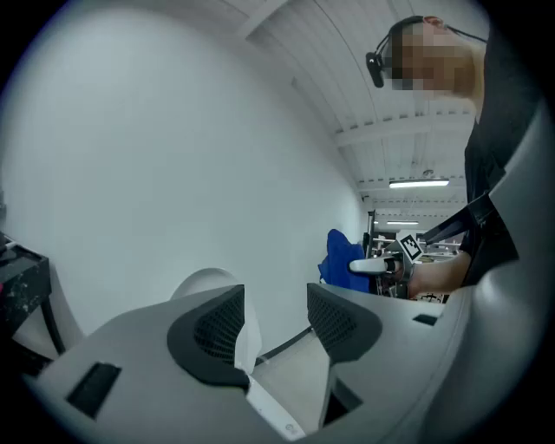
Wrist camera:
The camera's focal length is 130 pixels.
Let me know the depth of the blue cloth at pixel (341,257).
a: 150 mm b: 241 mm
b
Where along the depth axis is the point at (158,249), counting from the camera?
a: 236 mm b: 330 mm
b
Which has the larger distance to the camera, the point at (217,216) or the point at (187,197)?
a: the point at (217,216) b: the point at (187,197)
a
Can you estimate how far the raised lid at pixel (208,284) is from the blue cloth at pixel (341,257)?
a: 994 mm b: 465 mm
b
